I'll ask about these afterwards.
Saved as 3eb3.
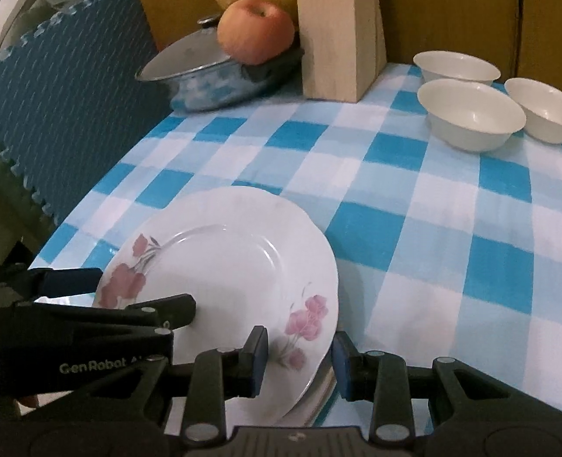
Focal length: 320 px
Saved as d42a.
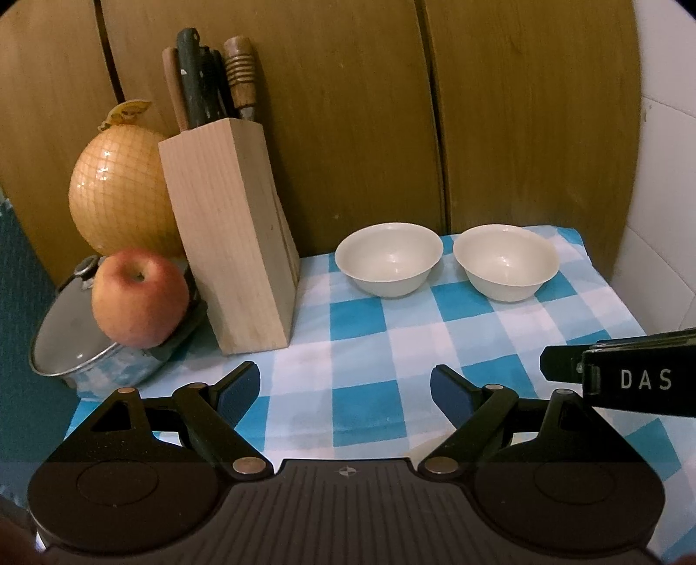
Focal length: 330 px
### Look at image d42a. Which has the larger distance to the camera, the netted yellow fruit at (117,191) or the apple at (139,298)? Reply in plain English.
The netted yellow fruit is more distant.

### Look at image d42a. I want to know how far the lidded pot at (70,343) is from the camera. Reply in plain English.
25.1cm, roughly.

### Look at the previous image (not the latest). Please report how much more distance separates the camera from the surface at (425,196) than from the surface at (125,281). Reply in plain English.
It's 3.9cm farther away.

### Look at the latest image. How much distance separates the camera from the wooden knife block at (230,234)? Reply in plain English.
It's 26.0cm away.

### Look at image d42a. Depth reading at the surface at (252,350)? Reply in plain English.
Looks like 31.2cm.

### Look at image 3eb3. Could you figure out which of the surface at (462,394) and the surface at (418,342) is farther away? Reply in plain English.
The surface at (418,342), I'd say.

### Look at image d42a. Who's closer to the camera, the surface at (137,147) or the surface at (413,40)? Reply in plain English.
The closer one is the surface at (137,147).

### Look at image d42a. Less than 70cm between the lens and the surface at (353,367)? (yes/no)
yes

